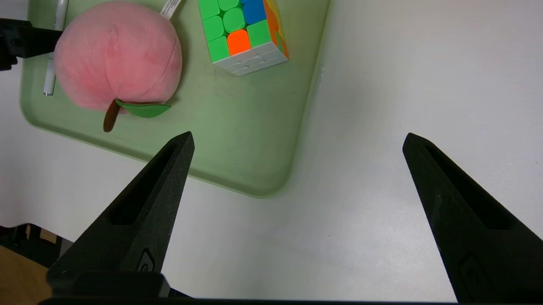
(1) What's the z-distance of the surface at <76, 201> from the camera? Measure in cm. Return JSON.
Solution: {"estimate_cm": 36}
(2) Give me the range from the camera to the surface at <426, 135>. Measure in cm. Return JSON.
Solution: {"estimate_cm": 24}
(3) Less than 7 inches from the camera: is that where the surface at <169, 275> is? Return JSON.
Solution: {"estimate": false}
